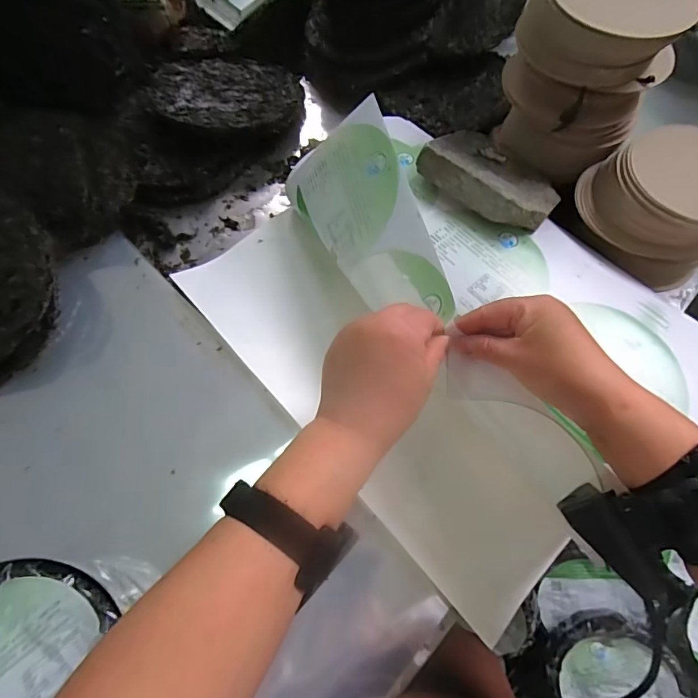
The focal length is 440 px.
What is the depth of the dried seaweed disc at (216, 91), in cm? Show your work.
Edge pixels: (147, 96), (303, 96)
Actual size ≈ 21.5 cm
Apparent size = 303 - 147 = 156 px
Depth = focal length × actual size / apparent size = 440 × 21.5 / 156 = 60.6 cm
